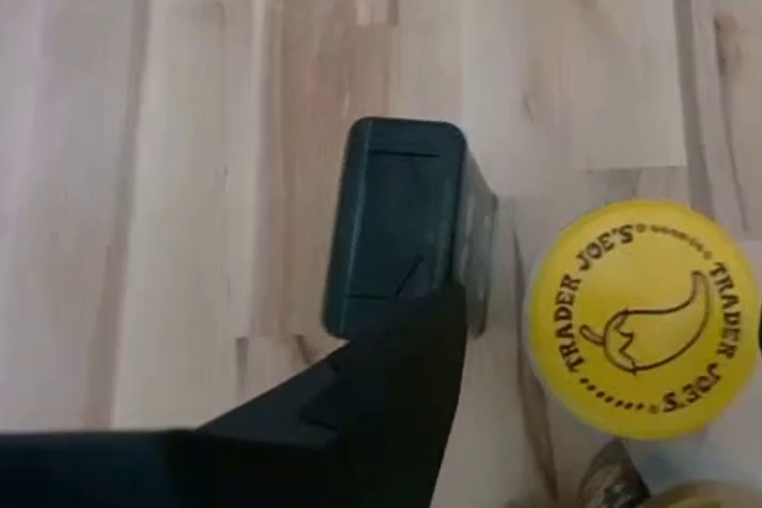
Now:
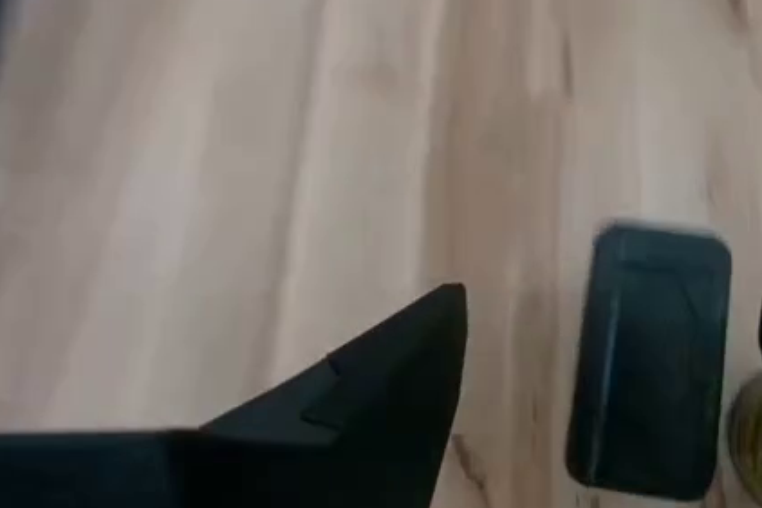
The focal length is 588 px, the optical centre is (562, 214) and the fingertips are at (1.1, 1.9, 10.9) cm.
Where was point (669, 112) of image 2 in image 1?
[488, 32]
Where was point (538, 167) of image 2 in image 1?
[368, 88]
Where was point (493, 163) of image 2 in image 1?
[326, 87]
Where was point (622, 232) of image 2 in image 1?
[368, 121]
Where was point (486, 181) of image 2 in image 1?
[320, 104]
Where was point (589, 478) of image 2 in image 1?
[340, 329]
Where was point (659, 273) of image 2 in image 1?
[397, 156]
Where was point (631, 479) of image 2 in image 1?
[373, 327]
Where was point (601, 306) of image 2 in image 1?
[351, 188]
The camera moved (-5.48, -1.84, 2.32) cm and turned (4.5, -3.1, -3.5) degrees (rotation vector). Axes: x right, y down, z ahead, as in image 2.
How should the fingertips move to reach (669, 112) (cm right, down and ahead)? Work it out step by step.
Match in image 1: (488, 32)
Lens distortion: small
With the camera's turn undone = (488, 32) rotated by (-4.5, 3.1, 3.5) degrees = (531, 79)
Parallax in x = 531 - 669 = -138 px
Pixels from centre = 531 - 562 = -31 px
Depth = (focal length * move right - pixels from centre * move ahead) / parallax = (588 * (-5.48) - (-31) * 2.32) / (-138) = (-3222.24 - (-71.92)) / (-138) = -3150.32 / (-138) = 22.8 cm
Right of the camera = (x - centre x) * depth / focal length = (669 - 562) * 22.8 / 588 = 4.1 cm
Down from the camera = (y - centre y) * depth / focal length = (112 - 214) * 22.8 / 588 = -4.0 cm
Offset = (right, down, depth) - fingertips = (4.1, -4.0, 22.8) - (1.1, 1.9, 10.9) = (3.0, -5.9, 11.9) cm
Between the fingers? no
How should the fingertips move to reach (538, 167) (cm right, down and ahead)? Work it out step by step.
Match in image 1: (368, 88)
Lens distortion: small
With the camera's turn undone = (368, 88) rotated by (-4.5, 3.1, 3.5) degrees = (412, 127)
Parallax in x = 412 - 538 = -126 px
Pixels from centre = 412 - 562 = -150 px
Depth = (focal length * move right - pixels from centre * move ahead) / parallax = (588 * (-5.48) - (-150) * 2.32) / (-126) = (-3222.24 - (-348)) / (-126) = -2874.24 / (-126) = 22.8 cm
Right of the camera = (x - centre x) * depth / focal length = (538 - 562) * 22.8 / 588 = -0.9 cm
Down from the camera = (y - centre y) * depth / focal length = (167 - 214) * 22.8 / 588 = -1.8 cm
Offset = (right, down, depth) - fingertips = (-0.9, -1.8, 22.8) - (1.1, 1.9, 10.9) = (-2.0, -3.7, 11.9) cm
Between the fingers? no
